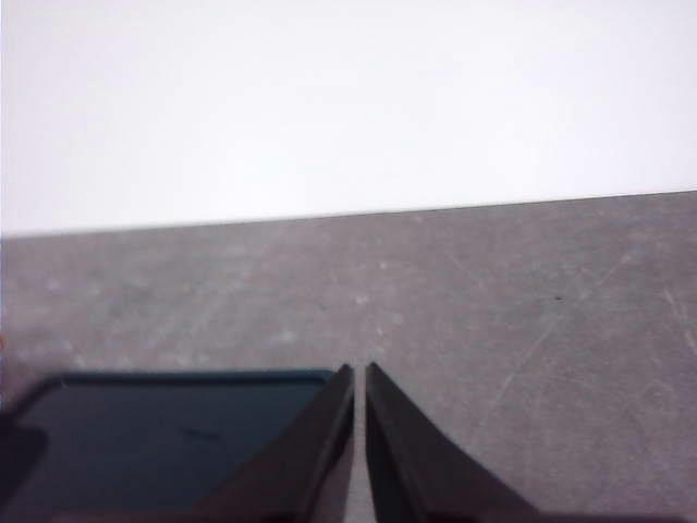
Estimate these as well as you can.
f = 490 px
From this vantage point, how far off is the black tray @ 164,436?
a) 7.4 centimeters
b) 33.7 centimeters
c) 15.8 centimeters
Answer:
b)
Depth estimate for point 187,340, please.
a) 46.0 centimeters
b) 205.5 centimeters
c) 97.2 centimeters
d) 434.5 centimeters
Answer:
a)
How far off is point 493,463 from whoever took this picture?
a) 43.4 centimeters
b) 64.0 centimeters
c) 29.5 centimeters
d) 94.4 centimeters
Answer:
c)
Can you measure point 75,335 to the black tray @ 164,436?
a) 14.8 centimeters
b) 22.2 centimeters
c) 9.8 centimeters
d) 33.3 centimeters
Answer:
b)
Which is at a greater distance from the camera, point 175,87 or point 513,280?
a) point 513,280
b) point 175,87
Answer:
b)
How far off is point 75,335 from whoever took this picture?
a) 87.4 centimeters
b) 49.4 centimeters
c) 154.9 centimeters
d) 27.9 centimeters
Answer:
b)
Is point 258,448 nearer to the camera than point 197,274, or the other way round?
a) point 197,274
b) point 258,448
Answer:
b)
